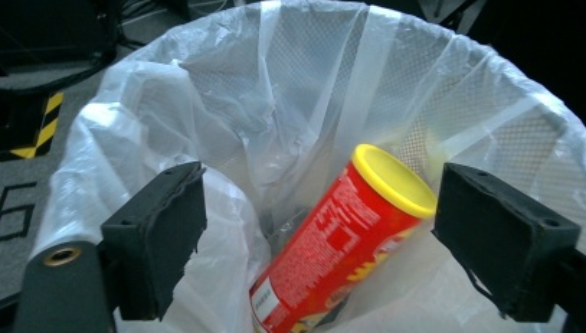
checking depth order, the point at x=22, y=173 or the point at x=177, y=159 nearer the camera?
the point at x=177, y=159
How far back from the lens is the point at x=39, y=52? Report lengths in centimeters. Round it. Write numbers in words.
one hundred thirty-three centimetres
Work out how far the point at x=568, y=257 is from the camera's viewpoint. Report lengths in centimeters. Round it. Write numbers in words.
seven centimetres
How do the point at x=373, y=20 and the point at x=544, y=144 compare, which is closer to the camera?
the point at x=544, y=144
The point at x=284, y=221 and the point at x=39, y=52: distance? Report lengths in centimeters. Round it. Write numbers in words.
one hundred fifty-six centimetres
How far from the point at x=22, y=173 is the point at x=544, y=144? Report lengths in centimeters. Round it. Write numbers in words.
one hundred forty-three centimetres
